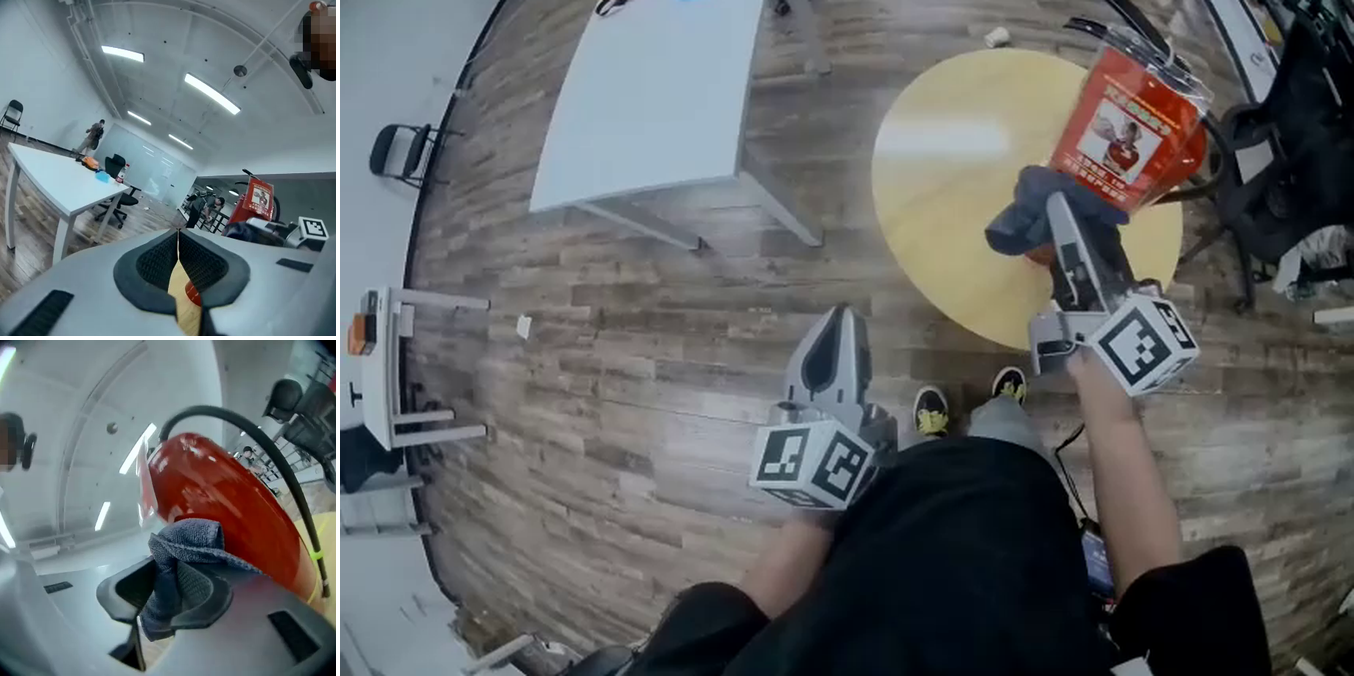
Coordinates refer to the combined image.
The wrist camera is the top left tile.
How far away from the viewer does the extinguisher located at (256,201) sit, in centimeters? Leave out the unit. 25.5
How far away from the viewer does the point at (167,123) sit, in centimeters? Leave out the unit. 544.0
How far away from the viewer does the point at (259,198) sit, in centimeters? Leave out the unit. 25.7
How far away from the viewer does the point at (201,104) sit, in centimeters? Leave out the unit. 331.0
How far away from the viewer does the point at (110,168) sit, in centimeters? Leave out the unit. 193.2
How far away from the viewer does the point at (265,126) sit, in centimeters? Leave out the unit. 241.6
